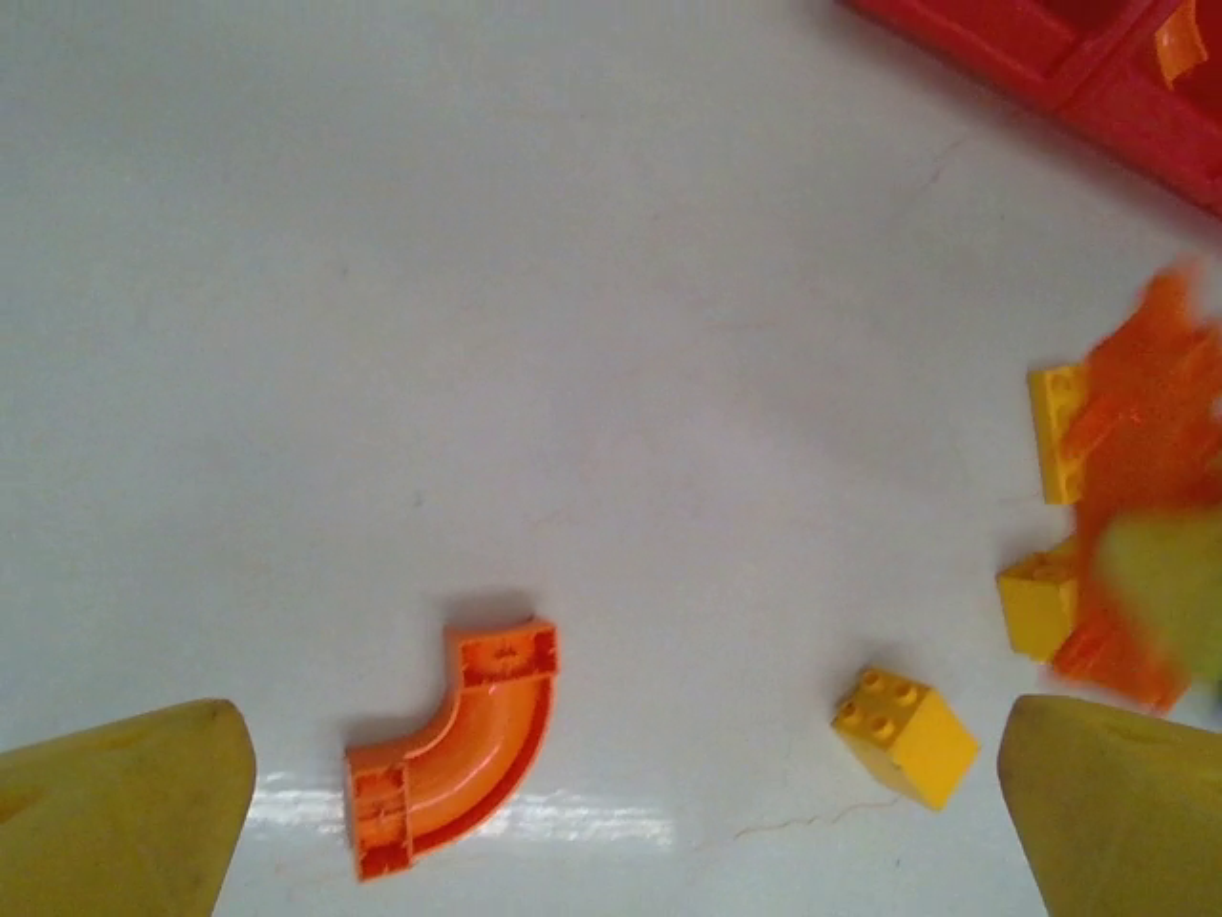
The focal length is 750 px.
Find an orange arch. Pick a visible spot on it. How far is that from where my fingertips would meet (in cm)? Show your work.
Where the fingertips would meet: pixel (624, 736), depth ≈ 9.4 cm
Orange arch: pixel (455, 747), depth ≈ 22.4 cm
Ahead = object depth - fingertip depth = 22.4 - 9.4 = 13.0 cm
Right of the fingertips ≈ -4.8 cm
Down from the fingertips ≈ 5.2 cm
Straight-line distance = √(ahead² + right² + down²) = √(13.0² + (-4.8)² + 5.2²) = 14.8 cm
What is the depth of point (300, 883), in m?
0.22
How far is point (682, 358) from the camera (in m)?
0.27
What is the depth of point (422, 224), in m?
0.23
